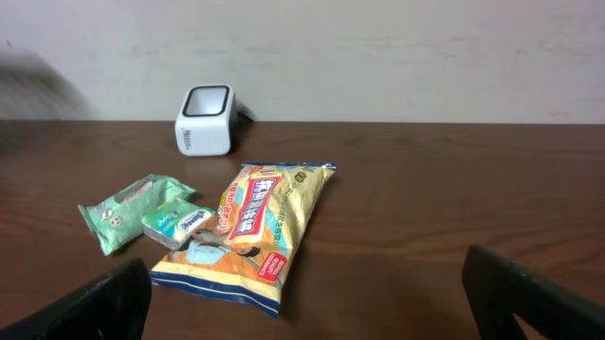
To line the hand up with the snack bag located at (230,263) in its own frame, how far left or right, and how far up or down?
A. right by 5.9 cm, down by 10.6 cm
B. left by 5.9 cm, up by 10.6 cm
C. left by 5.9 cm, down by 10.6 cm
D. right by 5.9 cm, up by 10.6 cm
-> C.
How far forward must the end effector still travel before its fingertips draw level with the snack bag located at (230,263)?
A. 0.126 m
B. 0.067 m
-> A.
